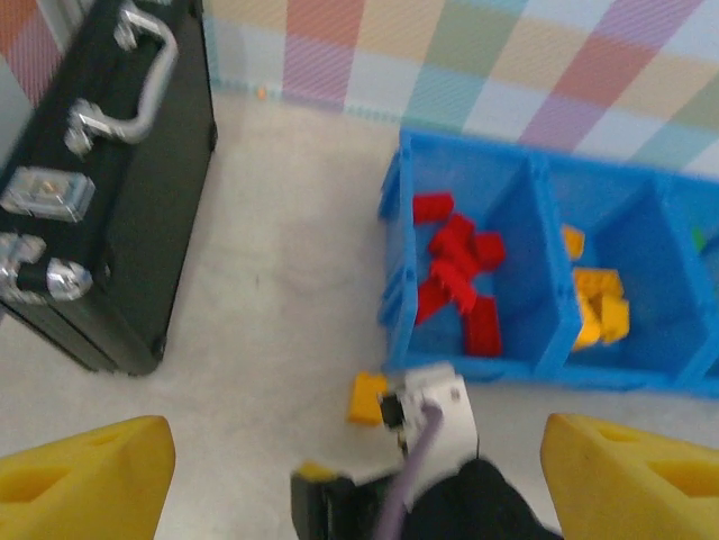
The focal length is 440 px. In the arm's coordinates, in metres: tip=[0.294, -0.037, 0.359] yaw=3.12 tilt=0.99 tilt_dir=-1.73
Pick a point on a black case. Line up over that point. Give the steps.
Black case: pixel (91, 281)
Spot straight below the gripper: (276, 502)
Gap right in the image ≈ -0.116 m
Gap up in the image ≈ 0.098 m
Image right, in the arm's axes = (cos(yaw), sin(yaw)) = (cos(3.12), sin(3.12)) = (-1.000, 0.022)
Image up, in the arm's axes = (-sin(yaw), cos(yaw)) = (-0.022, -1.000)
Move = gap right × image right + gap up × image up = -0.116 × (-1.000, 0.022) + 0.098 × (-0.022, -1.000) = (0.114, -0.101) m
Goal = tip + move = (0.294, -0.037) + (0.114, -0.101) = (0.408, -0.138) m
Length of the move = √(0.114² + (-0.101)²) = 0.152 m
Already lined up (within 0.02 m)? 0.152 ≥ 0.02, so no
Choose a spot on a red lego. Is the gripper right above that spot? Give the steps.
Red lego: pixel (483, 338)
Spot straight below the gripper: (276, 502)
Gap right in the image ≈ 0.202 m
Gap up in the image ≈ 0.151 m
Image right, in the arm's axes = (cos(yaw), sin(yaw)) = (cos(3.12), sin(3.12)) = (-1.000, 0.022)
Image up, in the arm's axes = (-sin(yaw), cos(yaw)) = (-0.022, -1.000)
Move = gap right × image right + gap up × image up = 0.202 × (-1.000, 0.022) + 0.151 × (-0.022, -1.000) = (-0.205, -0.147) m
Goal = tip + move = (0.294, -0.037) + (-0.205, -0.147) = (0.089, -0.184) m
Length of the move = √((-0.205)² + (-0.147)²) = 0.252 m
Lined up (within 0.02 m)? 0.252 ≥ 0.02, so no
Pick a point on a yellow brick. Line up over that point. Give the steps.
Yellow brick: pixel (371, 387)
Spot straight below the gripper: (276, 502)
Gap right in the image ≈ 0.079 m
Gap up in the image ≈ 0.095 m
Image right, in the arm's axes = (cos(yaw), sin(yaw)) = (cos(3.12), sin(3.12)) = (-1.000, 0.022)
Image up, in the arm's axes = (-sin(yaw), cos(yaw)) = (-0.022, -1.000)
Move = gap right × image right + gap up × image up = 0.079 × (-1.000, 0.022) + 0.095 × (-0.022, -1.000) = (-0.081, -0.093) m
Goal = tip + move = (0.294, -0.037) + (-0.081, -0.093) = (0.213, -0.130) m
Length of the move = √((-0.081)² + (-0.093)²) = 0.123 m
Already lined up (within 0.02 m)? 0.123 ≥ 0.02, so no
